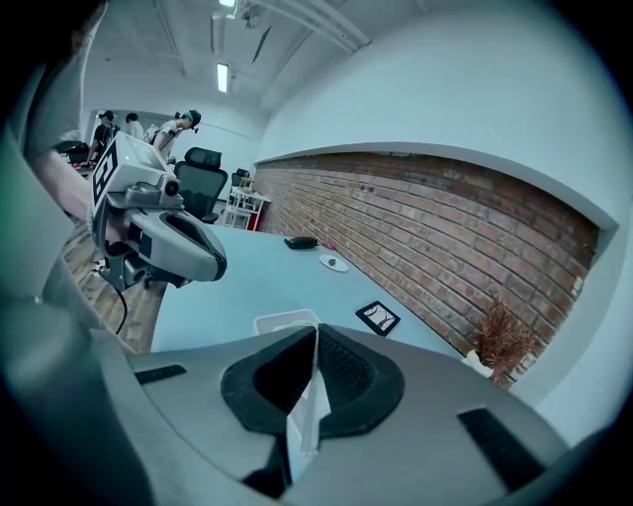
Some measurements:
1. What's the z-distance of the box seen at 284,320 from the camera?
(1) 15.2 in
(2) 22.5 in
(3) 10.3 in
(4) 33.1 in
(3)
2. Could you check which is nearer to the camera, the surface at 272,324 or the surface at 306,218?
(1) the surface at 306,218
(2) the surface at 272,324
(2)
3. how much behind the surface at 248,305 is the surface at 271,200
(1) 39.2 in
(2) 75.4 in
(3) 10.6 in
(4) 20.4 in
(2)
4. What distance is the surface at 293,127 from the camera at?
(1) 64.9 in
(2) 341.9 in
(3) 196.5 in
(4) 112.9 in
(1)
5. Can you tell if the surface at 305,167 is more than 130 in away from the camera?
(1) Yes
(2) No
(2)
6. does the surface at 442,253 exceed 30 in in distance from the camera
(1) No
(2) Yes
(1)
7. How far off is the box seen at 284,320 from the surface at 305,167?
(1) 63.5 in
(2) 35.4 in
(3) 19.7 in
(1)
